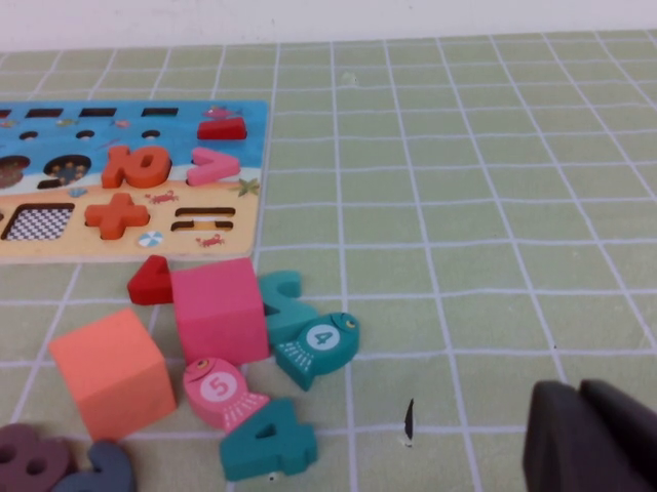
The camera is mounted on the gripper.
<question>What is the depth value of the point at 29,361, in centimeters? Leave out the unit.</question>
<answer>28.1</answer>
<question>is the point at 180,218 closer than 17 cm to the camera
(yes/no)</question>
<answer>No</answer>
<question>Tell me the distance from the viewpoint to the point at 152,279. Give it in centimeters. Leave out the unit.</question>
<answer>30.2</answer>
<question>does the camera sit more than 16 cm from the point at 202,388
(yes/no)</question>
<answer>Yes</answer>
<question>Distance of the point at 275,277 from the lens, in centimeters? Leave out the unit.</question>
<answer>30.5</answer>
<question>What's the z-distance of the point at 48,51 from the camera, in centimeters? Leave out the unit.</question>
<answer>54.4</answer>
